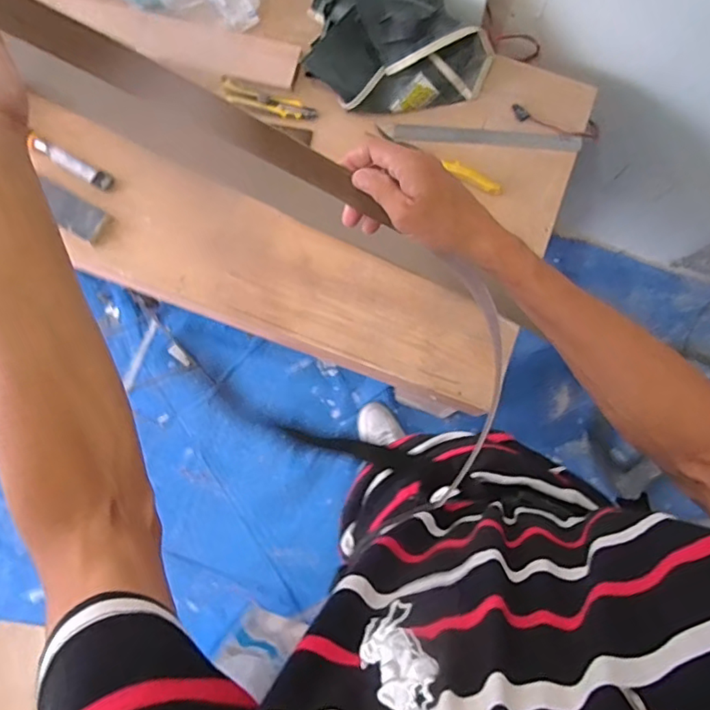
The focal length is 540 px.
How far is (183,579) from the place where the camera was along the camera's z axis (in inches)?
53.59

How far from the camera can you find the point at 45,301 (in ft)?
1.11

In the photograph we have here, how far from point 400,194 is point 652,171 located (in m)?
1.00

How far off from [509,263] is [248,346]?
1140 mm

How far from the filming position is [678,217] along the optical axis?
1.26 meters

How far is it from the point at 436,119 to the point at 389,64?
12.1 cm

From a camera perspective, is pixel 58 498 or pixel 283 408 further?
pixel 283 408

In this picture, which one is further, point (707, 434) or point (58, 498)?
point (707, 434)

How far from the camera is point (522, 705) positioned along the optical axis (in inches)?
8.20

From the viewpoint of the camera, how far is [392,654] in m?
0.26

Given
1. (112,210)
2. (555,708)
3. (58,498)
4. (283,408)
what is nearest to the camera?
(555,708)

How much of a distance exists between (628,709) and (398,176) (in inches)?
14.18

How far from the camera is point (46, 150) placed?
2.958 ft

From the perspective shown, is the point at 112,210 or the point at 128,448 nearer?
the point at 128,448

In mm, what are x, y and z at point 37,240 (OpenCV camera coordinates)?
(-193, -70, 338)

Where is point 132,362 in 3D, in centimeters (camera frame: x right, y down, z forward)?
(-59.4, 1.7, 149.4)

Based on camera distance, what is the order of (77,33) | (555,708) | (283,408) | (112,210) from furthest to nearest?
(283,408) → (112,210) → (77,33) → (555,708)

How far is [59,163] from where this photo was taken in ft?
2.94

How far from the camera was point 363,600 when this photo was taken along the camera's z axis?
32.2cm

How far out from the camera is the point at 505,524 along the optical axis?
1.383ft

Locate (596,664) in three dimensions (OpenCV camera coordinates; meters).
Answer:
(0.099, 0.125, 0.222)

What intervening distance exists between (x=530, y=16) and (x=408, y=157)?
68.1 centimetres

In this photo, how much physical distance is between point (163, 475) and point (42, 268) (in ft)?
3.82
